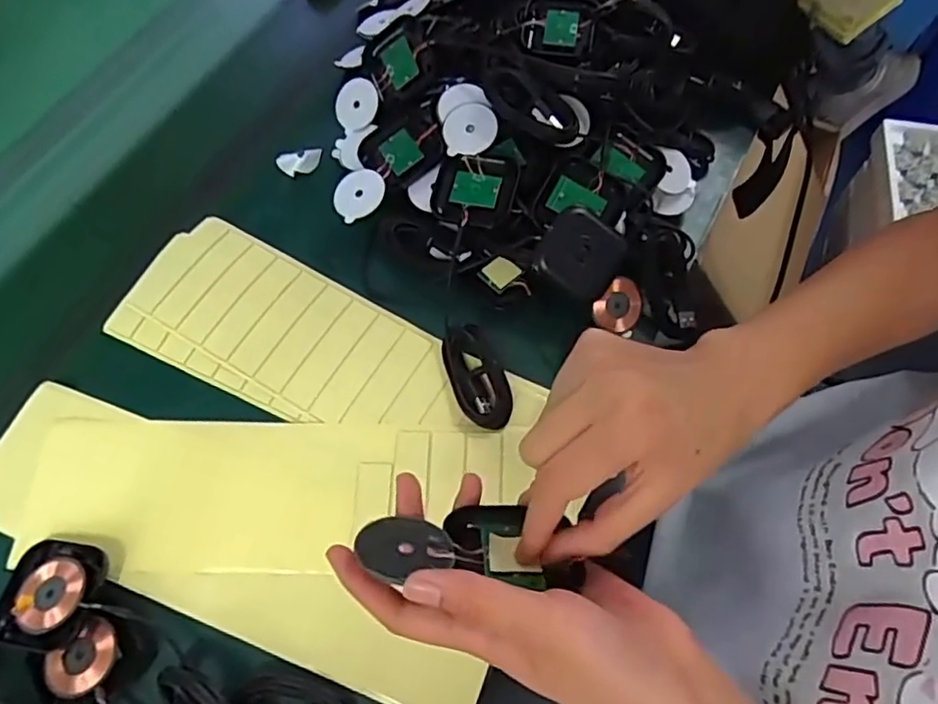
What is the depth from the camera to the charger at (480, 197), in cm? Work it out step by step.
Edge pixels: (431, 192), (515, 192)
Actual size parallel to the image plane ≈ 6.2 cm
Size in pixels = 515 − 431 = 84 px
Focal length ≈ 630 px
Depth = focal length × actual size / size in pixels = 630 × 6.2 / 84 = 46.5 cm
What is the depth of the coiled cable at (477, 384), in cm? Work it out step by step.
Edge pixels: (458, 326), (497, 430)
Actual size parallel to the image plane ≈ 7.8 cm
Size in pixels = √((497 − 458)² + (430 − 326)²) = 111 px
Depth = focal length × actual size / size in pixels = 630 × 7.8 / 111 = 44.3 cm
